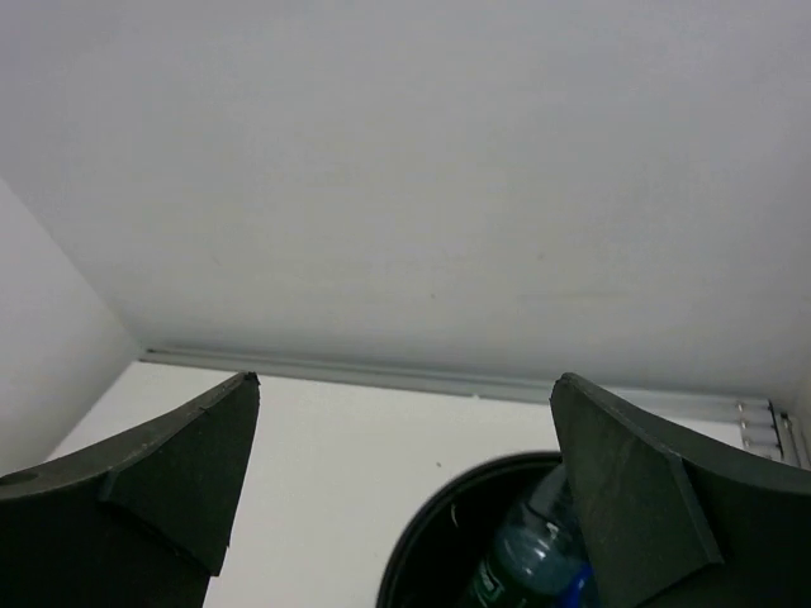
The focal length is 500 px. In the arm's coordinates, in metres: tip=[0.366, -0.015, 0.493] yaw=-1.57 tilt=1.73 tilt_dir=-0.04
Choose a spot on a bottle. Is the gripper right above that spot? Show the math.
Bottle: at (536, 556)
Spot straight below the gripper: below the picture
Gap right in the picture ≈ 0.032 m
Gap up in the picture ≈ 0.058 m
Picture right, in the arm's axes = (cos(yaw), sin(yaw)) = (cos(-1.57), sin(-1.57)) = (0.001, -1.000)
Picture up, in the arm's axes = (-sin(yaw), cos(yaw)) = (1.000, 0.001)
Move = gap right × picture right + gap up × picture up = 0.032 × (0.001, -1.000) + 0.058 × (1.000, 0.001) = (0.058, -0.032) m
Target = tip + move = (0.366, -0.015) + (0.058, -0.032) = (0.424, -0.047) m
Distance to move = √(0.058² + (-0.032)²) = 0.066 m
Lined up (within 0.02 m)? 0.066 ≥ 0.02, so no
